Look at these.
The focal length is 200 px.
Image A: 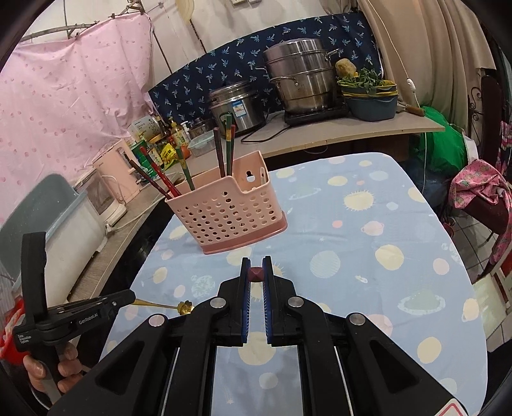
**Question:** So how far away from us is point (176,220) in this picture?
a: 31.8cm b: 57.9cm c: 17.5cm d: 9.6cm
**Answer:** b

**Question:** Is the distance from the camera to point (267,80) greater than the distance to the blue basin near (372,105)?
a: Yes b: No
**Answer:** a

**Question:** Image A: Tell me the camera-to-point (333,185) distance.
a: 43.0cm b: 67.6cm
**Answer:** a

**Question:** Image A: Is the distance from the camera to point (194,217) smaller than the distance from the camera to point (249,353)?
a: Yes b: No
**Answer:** b

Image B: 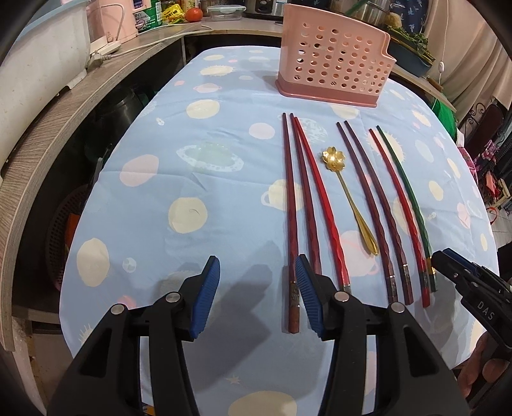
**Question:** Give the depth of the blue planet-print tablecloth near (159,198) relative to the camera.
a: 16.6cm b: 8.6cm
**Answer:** a

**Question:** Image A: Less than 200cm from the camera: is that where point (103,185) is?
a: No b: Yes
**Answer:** b

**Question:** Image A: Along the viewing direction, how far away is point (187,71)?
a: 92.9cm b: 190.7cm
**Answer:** a

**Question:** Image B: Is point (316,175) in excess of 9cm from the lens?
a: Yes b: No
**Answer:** a

